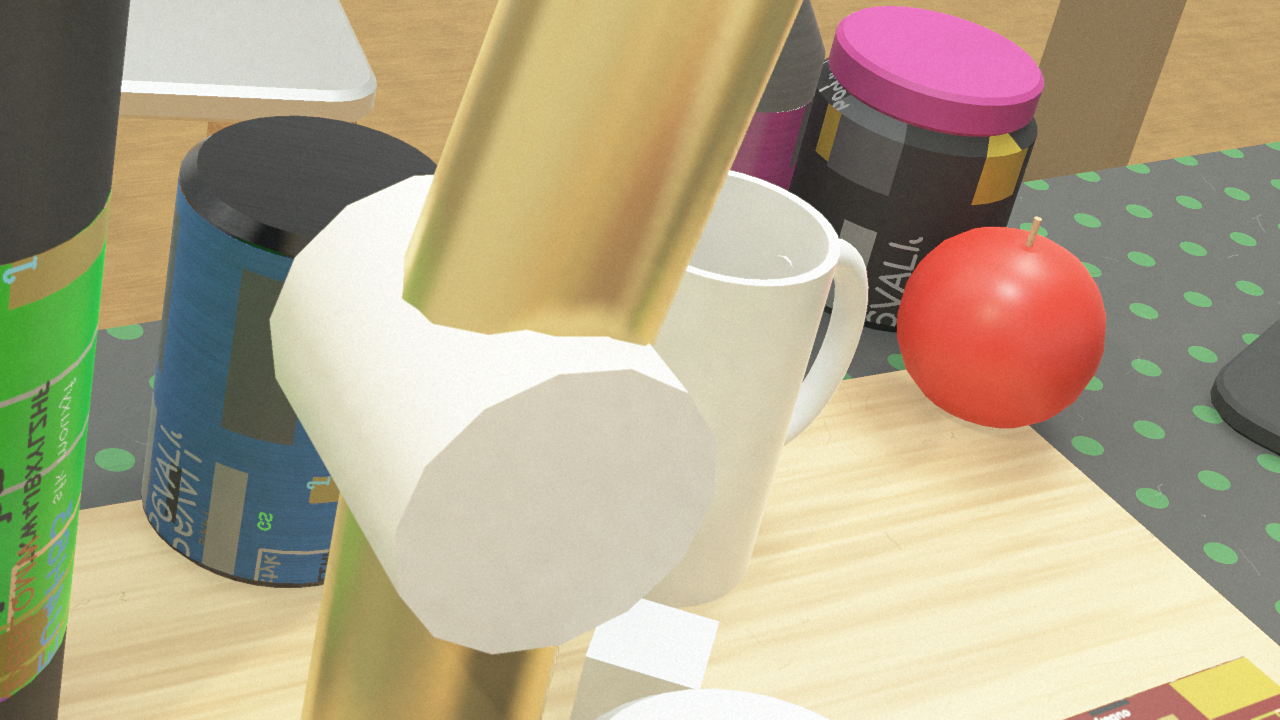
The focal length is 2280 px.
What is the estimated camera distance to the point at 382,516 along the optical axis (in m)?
0.41

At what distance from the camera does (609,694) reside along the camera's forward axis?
1.902 feet

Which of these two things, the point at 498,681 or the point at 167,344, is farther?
the point at 167,344

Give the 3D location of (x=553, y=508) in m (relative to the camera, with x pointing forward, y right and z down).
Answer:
(0.415, -0.016, 0.027)

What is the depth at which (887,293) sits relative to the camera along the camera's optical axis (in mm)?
800

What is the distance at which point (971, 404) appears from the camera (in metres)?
0.74

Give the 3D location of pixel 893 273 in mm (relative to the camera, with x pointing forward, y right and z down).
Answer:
(796, 88, -30)

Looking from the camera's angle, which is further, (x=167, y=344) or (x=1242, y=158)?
(x=1242, y=158)

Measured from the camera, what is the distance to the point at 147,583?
0.61 m

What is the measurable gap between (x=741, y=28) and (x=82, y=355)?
6.73 inches

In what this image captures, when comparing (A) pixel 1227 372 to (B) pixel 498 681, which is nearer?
(B) pixel 498 681

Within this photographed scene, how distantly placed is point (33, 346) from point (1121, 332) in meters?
0.50

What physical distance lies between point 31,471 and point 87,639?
123 mm

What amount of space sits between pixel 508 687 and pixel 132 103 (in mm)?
1240

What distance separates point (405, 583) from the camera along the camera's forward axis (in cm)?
40.9

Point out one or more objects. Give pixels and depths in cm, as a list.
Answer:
- block (643, 658): 57.9 cm

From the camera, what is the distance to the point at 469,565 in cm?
41.4

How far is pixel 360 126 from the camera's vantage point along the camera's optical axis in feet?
2.03
